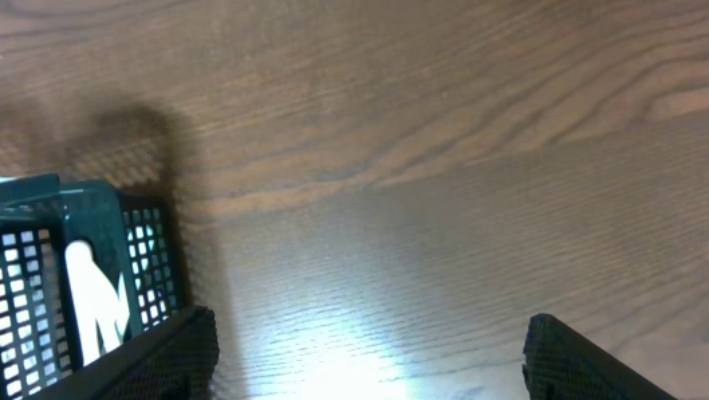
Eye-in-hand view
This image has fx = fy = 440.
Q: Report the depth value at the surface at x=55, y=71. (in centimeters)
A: 40.0 centimeters
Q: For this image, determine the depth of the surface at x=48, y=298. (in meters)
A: 0.381 meters
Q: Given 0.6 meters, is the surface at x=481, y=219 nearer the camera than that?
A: yes
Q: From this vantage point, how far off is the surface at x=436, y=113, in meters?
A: 0.353 meters
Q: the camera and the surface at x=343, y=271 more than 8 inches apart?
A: yes
